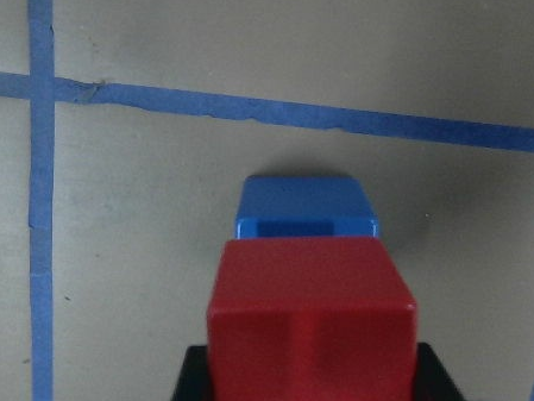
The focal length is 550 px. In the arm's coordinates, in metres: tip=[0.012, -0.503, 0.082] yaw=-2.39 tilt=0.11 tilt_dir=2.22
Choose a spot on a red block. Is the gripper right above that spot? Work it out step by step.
Red block: pixel (313, 317)
Going straight down, the gripper lands at: (307, 375)
Gap right in the picture ≈ 0.001 m
Gap up in the picture ≈ 0.029 m
Picture right, in the arm's axes = (cos(yaw), sin(yaw)) = (cos(-2.39), sin(-2.39)) = (-0.731, -0.683)
Picture up, in the arm's axes = (-sin(yaw), cos(yaw)) = (0.683, -0.731)
Move = gap right × picture right + gap up × picture up = 0.001 × (-0.731, -0.683) + 0.029 × (0.683, -0.731) = (0.019, -0.022) m
New position = tip + move = (0.012, -0.503) + (0.019, -0.022) = (0.031, -0.525) m
Distance to move = √(0.019² + (-0.022)²) = 0.029 m
Lined up (within 0.02 m)? 0.029 ≥ 0.02, so no
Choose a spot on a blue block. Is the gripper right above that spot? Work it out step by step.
Blue block: pixel (278, 205)
Going straight down, the gripper lands at: (307, 375)
Gap right in the picture ≈ -0.006 m
Gap up in the picture ≈ 0.039 m
Picture right, in the arm's axes = (cos(yaw), sin(yaw)) = (cos(-2.39), sin(-2.39)) = (-0.731, -0.683)
Picture up, in the arm's axes = (-sin(yaw), cos(yaw)) = (0.683, -0.731)
Move = gap right × picture right + gap up × picture up = -0.006 × (-0.731, -0.683) + 0.039 × (0.683, -0.731) = (0.031, -0.024) m
New position = tip + move = (0.012, -0.503) + (0.031, -0.024) = (0.043, -0.527) m
Distance to move = √(0.031² + (-0.024)²) = 0.039 m
Lined up (within 0.02 m)? 0.039 ≥ 0.02, so no
